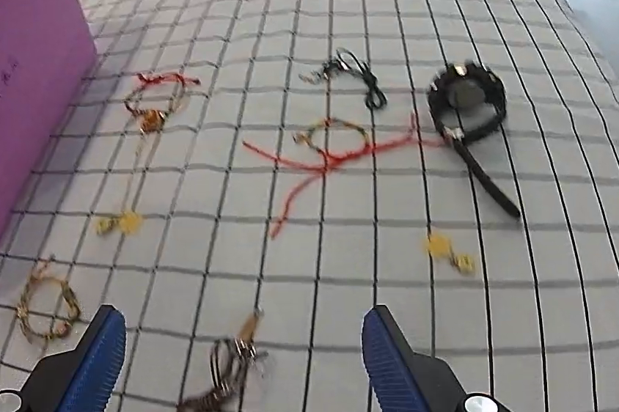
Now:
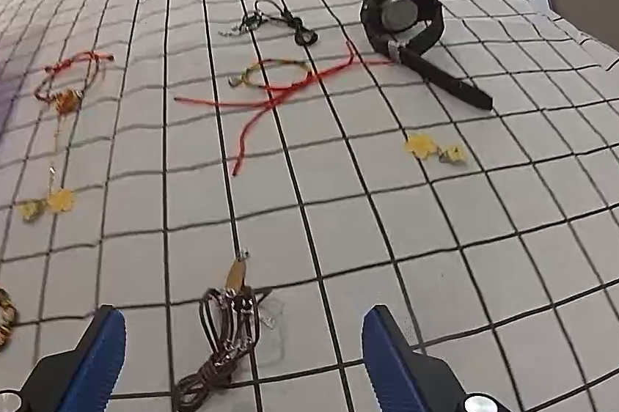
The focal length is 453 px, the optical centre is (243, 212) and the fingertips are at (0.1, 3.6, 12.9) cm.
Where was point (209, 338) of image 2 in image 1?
[212, 374]
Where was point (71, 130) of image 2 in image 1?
[150, 152]
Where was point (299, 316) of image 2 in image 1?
[285, 376]
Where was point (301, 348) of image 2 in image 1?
[279, 400]
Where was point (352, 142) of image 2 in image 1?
[380, 228]
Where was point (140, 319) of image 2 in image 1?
[168, 344]
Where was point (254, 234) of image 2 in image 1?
[272, 297]
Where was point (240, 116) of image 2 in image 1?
[293, 177]
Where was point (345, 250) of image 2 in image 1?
[338, 330]
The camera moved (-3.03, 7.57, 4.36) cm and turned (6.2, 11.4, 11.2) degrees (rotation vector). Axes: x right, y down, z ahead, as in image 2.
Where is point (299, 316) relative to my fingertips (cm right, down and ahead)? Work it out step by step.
Same point in image 1: (285, 376)
Lens distortion: small
Corrected for the turn = (285, 376) rotated by (-6.2, -11.4, -11.2) degrees = (232, 430)
Shift in y = 430 − 316 = 114 px
Pixels from centre = 430 − 212 = 218 px
Depth = (focal length × move down − pixels from centre × move ahead) / shift = (453 × 7.57 − 218 × 4.36) / 114 = (3429.21 − 950.48) / 114 = 2478.73 / 114 = 21.7 cm
Right of the camera = (x − centre x) × depth / focal length = (299 − 243) × 21.7 / 453 = 2.7 cm
Down from the camera = (y − centre y) × depth / focal length = (316 − 212) × 21.7 / 453 = 5.0 cm
Offset = (right, down, depth) − fingertips = (2.7, 5.0, 21.7) − (0.1, 3.6, 12.9) = (2.6, 1.4, 8.8) cm
If I closed now, would that point be between the fingertips? no
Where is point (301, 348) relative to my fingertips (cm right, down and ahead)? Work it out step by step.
Same point in image 1: (279, 400)
Lens distortion: too large to triangulate
Depth by eye ≈ 19.9 cm
Right of the camera ≈ 2.6 cm
Down from the camera ≈ 6.2 cm
Offset = (right, down, depth) − fingertips = (2.6, 6.2, 19.9) − (0.1, 3.6, 12.9) = (2.5, 2.6, 7.0) cm
If I closed now, would that point be between the fingertips? no
